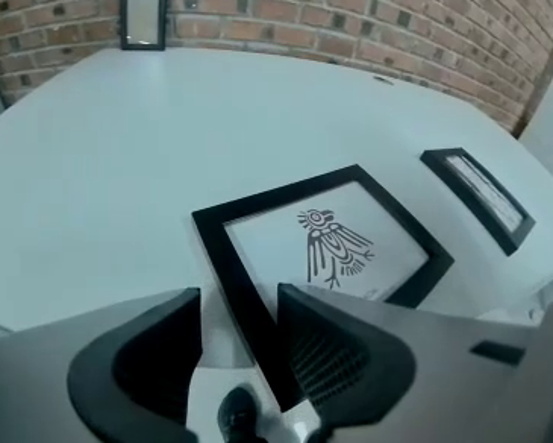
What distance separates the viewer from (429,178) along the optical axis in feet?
0.814

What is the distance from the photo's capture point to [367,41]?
500 millimetres

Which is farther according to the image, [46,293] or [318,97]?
[318,97]

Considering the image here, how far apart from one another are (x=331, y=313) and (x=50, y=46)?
78.9 centimetres

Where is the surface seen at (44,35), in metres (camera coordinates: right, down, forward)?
(-0.582, -0.453, 0.276)

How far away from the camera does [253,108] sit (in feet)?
0.878

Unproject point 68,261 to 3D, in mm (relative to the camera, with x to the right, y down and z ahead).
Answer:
(-126, 31, 110)

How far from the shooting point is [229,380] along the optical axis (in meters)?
0.108

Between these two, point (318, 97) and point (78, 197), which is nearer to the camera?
point (78, 197)

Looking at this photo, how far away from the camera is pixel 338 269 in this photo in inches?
6.26

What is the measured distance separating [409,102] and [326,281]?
48.9cm

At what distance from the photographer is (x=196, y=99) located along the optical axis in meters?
0.259

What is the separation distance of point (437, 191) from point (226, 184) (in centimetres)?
22.5

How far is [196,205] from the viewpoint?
0.159 metres

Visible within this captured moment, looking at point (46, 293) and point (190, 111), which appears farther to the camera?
point (190, 111)

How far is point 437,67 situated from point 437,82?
0.185 feet

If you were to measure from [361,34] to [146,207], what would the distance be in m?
0.673

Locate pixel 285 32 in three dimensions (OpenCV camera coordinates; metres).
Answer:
(0.040, -0.459, 0.452)

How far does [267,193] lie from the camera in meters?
0.180

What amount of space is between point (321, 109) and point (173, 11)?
435 millimetres

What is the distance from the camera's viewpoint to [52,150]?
5.98 inches

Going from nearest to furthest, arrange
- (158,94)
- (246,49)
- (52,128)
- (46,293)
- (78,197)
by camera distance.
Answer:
(46,293) < (78,197) < (52,128) < (158,94) < (246,49)

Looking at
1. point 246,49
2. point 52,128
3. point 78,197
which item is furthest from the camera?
point 246,49
